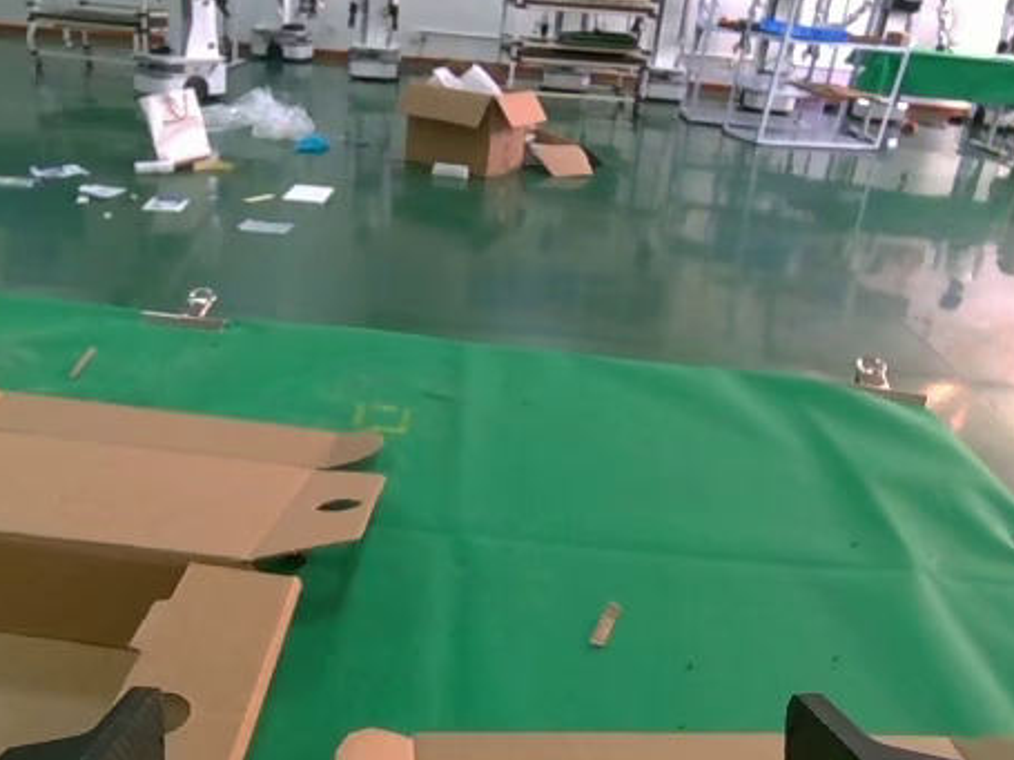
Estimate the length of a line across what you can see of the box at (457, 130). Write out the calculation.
Real size ≈ 55.1 cm
Opposite edges: (409, 126), (524, 137)
Size in the image = √((524 − 409)² + (137 − 126)²) = 116 px
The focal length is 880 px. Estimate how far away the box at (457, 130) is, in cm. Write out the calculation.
Depth = focal length × real size ÷ size in the image = 880 × 55.1 ÷ 116 = 418.0 cm
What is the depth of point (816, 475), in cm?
60.1
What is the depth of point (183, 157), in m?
3.908
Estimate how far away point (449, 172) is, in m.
4.078
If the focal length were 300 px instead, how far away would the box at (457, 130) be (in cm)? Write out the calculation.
Depth = focal length × real size ÷ size in the image = 300 × 55.1 ÷ 116 = 142.5 cm
